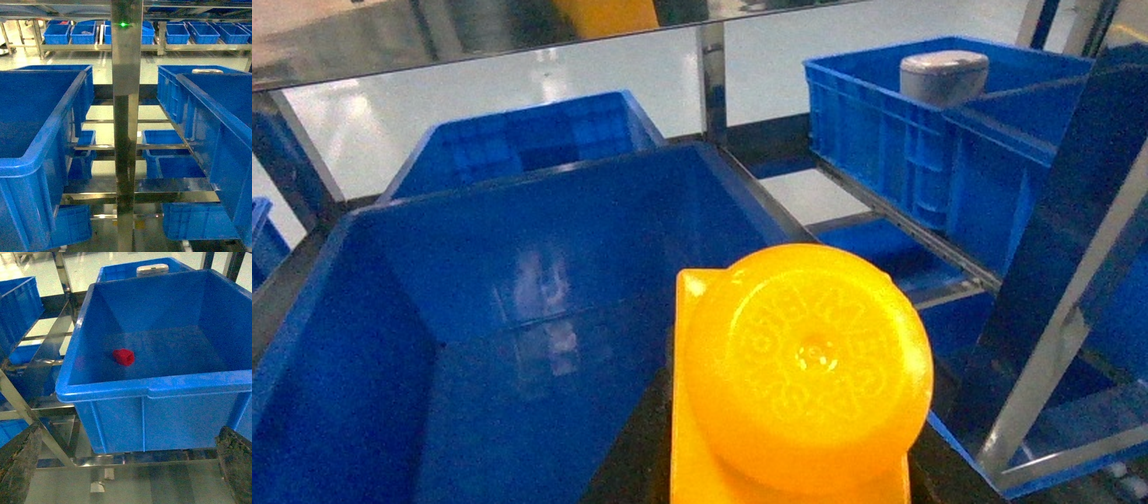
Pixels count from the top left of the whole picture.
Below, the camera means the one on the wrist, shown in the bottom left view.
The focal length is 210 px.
Operator: How much space is there between your fingertips and the bin near (x=159, y=391)? Say it as you would aloud.
Robot: Six inches
